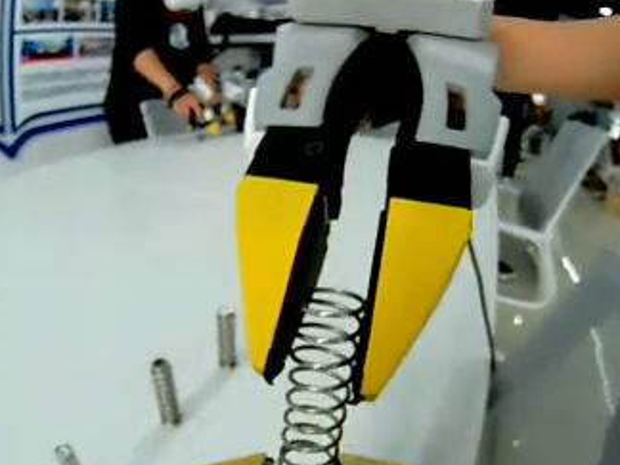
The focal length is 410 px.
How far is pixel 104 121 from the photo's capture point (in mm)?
2337

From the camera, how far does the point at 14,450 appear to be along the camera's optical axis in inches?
8.10

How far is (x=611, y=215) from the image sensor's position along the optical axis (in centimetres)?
366.2

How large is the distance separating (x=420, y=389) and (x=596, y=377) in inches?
6.01

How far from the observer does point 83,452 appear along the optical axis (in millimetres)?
223

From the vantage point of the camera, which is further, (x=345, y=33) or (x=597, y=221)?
(x=597, y=221)

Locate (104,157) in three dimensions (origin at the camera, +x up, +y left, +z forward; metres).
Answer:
(0.229, 0.597, 1.068)

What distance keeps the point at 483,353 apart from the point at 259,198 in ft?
1.18

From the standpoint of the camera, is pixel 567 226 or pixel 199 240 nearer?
pixel 199 240

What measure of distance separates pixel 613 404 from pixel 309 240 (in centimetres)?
26.1

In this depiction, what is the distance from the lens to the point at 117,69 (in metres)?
1.39

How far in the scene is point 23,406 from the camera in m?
0.25

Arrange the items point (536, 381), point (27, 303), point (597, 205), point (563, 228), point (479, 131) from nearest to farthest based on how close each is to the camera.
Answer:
point (479, 131)
point (536, 381)
point (27, 303)
point (563, 228)
point (597, 205)

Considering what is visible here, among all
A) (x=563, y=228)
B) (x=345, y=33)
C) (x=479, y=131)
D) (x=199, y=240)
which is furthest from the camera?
(x=563, y=228)

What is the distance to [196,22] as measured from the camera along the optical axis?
1492mm

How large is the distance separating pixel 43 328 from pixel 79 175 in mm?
668

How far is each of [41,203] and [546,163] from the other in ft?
4.93

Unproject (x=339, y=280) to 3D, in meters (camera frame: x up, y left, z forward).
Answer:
(-0.058, -0.037, 0.495)

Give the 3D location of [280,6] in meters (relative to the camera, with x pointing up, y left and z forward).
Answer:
(1.460, 0.175, 2.324)

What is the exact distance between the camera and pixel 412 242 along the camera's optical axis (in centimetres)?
9.0

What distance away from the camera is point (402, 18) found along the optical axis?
13.0cm

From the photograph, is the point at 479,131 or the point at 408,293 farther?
the point at 479,131

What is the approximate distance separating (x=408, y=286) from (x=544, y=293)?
3.775 ft
